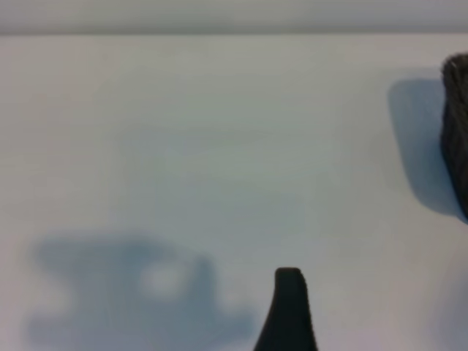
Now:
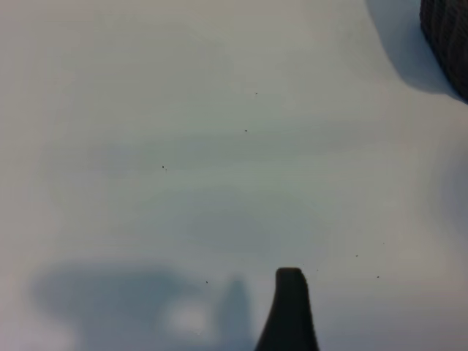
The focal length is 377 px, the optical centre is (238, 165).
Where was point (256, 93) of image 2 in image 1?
[272, 202]
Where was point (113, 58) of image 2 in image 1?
[149, 154]
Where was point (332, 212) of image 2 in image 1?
[330, 333]
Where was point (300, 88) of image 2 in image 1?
[312, 201]
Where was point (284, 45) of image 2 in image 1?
[302, 156]
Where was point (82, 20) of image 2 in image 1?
[125, 113]
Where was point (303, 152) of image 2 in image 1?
[309, 268]
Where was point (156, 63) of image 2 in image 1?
[186, 163]
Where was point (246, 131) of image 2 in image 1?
[260, 240]
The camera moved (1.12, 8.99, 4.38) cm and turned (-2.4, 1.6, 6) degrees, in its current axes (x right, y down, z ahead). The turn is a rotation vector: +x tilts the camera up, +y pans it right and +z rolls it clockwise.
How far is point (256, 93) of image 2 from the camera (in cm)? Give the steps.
In image 1: (272, 202)
Lens distortion: small
Corrected for the turn = (272, 202) rotated by (2.4, -1.6, -6) degrees = (264, 183)
Shift in y = 183 - 93 = 90 px
Pixels from centre = 183 - 165 = 18 px
Depth = (focal length × move down - pixels from centre × move ahead) / shift = (377 × 8.99 - 18 × 4.38) / 90 = (3389.23 - 78.84) / 90 = 3310.39 / 90 = 36.8 cm
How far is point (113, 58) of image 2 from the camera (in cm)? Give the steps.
In image 1: (149, 154)
Lens distortion: small
Corrected for the turn = (149, 154) rotated by (2.4, -1.6, -6) degrees = (136, 148)
Shift in y = 148 - 58 = 90 px
Pixels from centre = 148 - 165 = -17 px
Depth = (focal length × move down - pixels from centre × move ahead) / shift = (377 × 8.99 - (-17) × 4.38) / 90 = (3389.23 - (-74.46)) / 90 = 3463.69 / 90 = 38.5 cm
